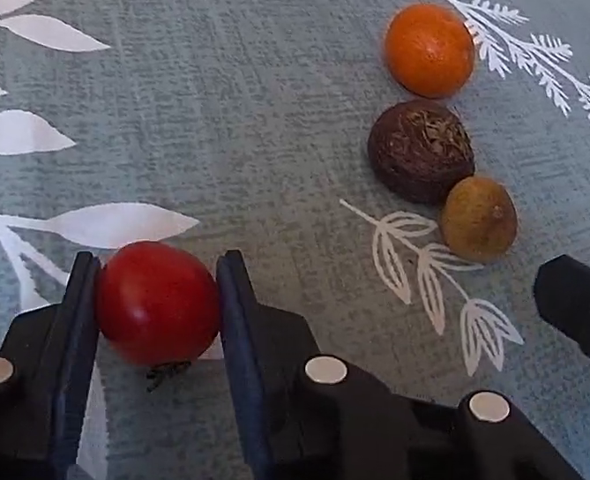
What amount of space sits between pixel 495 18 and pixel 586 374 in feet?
0.664

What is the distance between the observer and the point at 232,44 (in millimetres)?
203

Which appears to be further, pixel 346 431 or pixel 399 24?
pixel 399 24

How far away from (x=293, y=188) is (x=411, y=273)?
4.7 cm

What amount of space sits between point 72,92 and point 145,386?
0.335 feet

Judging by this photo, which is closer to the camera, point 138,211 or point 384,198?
point 138,211

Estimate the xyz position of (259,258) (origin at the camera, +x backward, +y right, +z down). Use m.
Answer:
(-0.157, -0.010, 0.005)

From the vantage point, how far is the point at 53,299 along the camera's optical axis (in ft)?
0.423

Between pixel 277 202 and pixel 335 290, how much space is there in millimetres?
33

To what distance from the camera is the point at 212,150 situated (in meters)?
0.172

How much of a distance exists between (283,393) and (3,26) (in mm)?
173

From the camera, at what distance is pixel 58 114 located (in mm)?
159

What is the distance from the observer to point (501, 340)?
16.9 centimetres

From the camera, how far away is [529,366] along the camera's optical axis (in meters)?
0.167

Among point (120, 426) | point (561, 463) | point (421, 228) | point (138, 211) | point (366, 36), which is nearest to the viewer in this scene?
point (561, 463)

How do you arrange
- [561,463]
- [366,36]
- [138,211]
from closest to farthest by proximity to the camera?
[561,463] → [138,211] → [366,36]

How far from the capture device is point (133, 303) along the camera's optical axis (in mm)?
106

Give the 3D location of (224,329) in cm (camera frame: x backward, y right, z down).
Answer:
(-10.9, -1.4, 1.8)

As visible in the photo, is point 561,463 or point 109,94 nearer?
point 561,463

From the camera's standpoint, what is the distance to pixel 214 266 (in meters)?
0.151

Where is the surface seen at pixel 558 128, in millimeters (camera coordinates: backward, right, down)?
(-243, 133, -47)

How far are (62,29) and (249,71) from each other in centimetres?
7.4

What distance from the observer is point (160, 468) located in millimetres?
118
